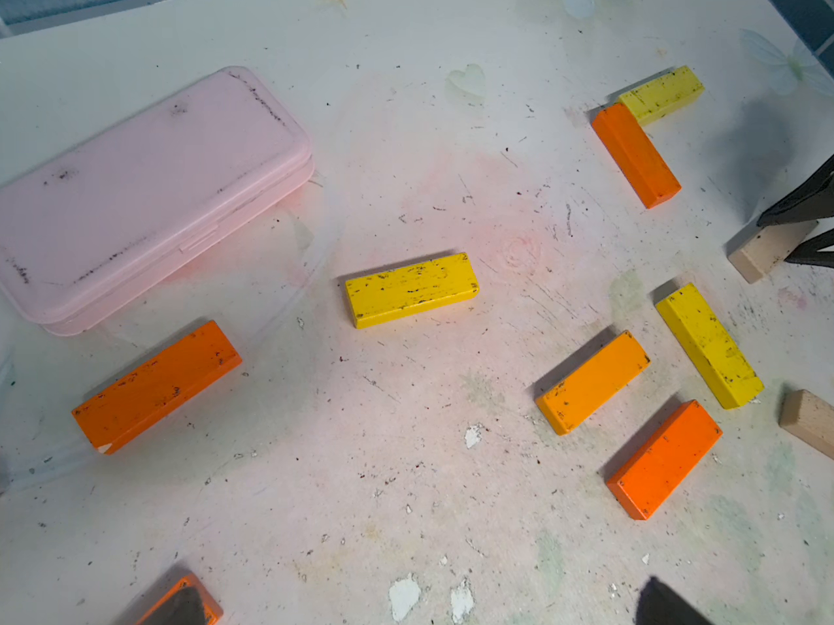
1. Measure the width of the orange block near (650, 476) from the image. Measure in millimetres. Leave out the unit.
33
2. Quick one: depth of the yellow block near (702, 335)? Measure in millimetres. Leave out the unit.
326
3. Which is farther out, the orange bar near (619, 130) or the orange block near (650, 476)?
orange bar
